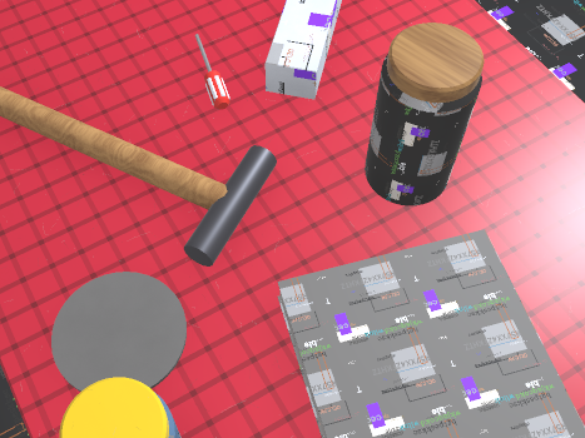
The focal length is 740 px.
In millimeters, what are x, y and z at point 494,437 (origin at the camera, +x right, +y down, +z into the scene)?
(134, 145, 503)

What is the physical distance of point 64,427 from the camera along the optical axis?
427 millimetres

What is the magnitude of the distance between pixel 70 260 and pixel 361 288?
23.5 centimetres

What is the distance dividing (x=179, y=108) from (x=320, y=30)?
14.8 cm

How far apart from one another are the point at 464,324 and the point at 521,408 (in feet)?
0.224

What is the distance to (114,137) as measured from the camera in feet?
2.084

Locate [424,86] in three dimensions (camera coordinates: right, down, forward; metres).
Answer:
(0.089, -0.089, 0.504)

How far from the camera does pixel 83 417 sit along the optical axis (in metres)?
0.430

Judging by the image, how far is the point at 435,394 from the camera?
51.7cm

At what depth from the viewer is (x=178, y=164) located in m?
0.623

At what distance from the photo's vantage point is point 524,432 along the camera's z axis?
0.505m

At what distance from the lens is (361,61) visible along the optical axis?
71.3 centimetres

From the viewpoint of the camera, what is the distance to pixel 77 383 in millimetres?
539

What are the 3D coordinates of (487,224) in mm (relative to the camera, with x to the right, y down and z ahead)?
(161, 5, 620)

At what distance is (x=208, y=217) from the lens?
1.938ft
